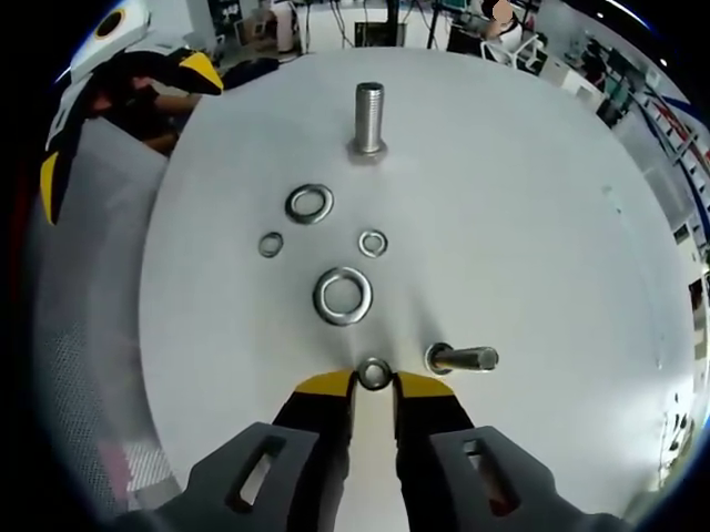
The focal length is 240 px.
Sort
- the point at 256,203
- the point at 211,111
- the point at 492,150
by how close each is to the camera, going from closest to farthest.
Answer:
the point at 256,203 → the point at 492,150 → the point at 211,111

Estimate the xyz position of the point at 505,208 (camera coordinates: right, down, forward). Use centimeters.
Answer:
(11.4, -5.0, 16.2)

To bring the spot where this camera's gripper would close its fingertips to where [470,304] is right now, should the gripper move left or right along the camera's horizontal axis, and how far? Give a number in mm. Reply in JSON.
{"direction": "right", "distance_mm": 62}

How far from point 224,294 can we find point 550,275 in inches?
9.36

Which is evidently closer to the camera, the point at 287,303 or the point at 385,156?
the point at 287,303

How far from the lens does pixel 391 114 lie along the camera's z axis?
204 mm

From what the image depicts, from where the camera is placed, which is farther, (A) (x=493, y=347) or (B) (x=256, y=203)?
(B) (x=256, y=203)

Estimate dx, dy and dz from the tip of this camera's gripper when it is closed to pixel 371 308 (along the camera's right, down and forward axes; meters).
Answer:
(0.000, -0.040, 0.008)

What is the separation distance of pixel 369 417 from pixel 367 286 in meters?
0.076

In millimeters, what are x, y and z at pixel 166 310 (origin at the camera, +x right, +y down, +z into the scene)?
(-149, 30, 129)

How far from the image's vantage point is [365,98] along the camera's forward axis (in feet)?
0.397

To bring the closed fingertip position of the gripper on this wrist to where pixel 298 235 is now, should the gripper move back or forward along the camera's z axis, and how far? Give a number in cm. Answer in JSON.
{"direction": "forward", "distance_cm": 2.5}

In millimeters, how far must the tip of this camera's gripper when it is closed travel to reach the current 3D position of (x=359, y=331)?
28

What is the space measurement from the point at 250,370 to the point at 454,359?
11.2 centimetres

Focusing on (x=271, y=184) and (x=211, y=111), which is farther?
(x=211, y=111)

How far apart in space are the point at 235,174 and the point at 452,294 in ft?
0.651

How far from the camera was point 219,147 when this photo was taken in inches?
7.52

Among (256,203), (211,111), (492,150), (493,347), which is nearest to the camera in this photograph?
(493,347)

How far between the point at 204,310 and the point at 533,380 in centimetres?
22.6

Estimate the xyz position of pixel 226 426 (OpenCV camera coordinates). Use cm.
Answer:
(-8.6, 9.7, 10.4)

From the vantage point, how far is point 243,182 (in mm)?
169

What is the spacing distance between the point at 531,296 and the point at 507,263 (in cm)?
3.1

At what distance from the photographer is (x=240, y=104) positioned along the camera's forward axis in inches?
8.92

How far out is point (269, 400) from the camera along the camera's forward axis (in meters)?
0.113

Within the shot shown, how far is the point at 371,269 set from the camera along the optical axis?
14.2cm

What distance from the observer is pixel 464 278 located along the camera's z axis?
0.140 meters

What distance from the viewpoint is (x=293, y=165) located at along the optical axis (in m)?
0.174
